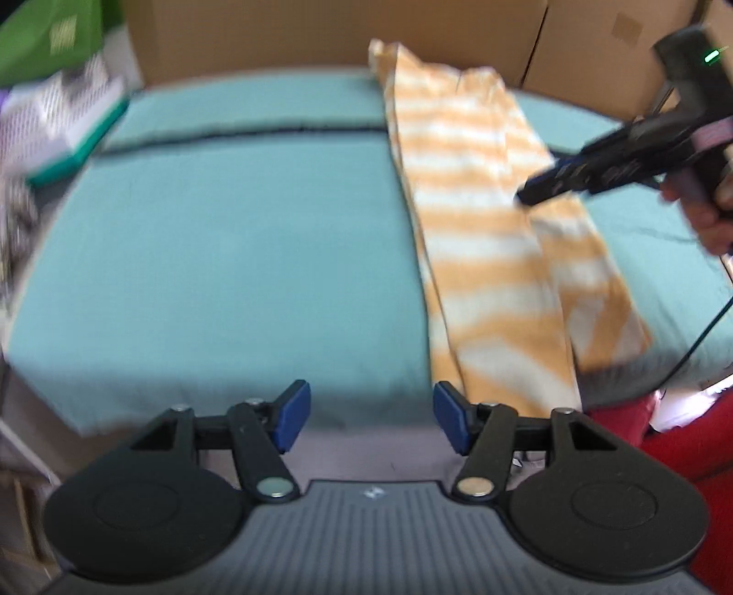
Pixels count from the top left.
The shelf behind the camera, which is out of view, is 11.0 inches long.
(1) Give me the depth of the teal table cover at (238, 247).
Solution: 24.7 centimetres
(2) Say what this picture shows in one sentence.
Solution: An orange and white striped cloth lies on a teal surface, with a black gripper in the foreground and a hand holding a dark device at the right.
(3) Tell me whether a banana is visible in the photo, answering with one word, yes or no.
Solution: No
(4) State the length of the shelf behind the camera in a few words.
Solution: 11.0 inches
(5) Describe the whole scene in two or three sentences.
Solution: A teal-covered surface fills most of the view, with a striped orange and white cloth lying on its right side. A hand at the right holds a dark device, and part of something red shows in the lower right corner. Two black gripper fingers with blue parts reach in from the bottom, and white and green items sit at the upper left.
